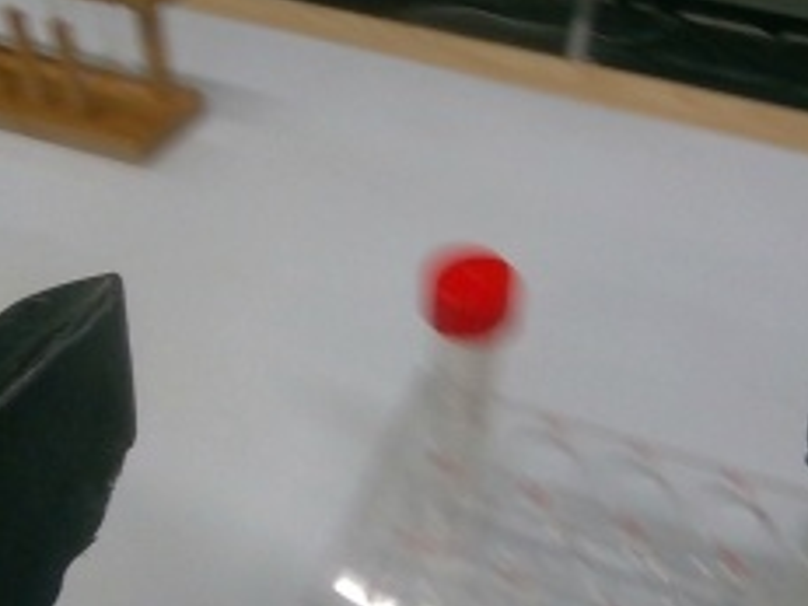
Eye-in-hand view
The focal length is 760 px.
Is the red cap more than 0.04 m in width? Answer yes or no. no
Checking: how far is the red cap from my camera right now? Roughly is fine. The camera is 0.17 m from the red cap.
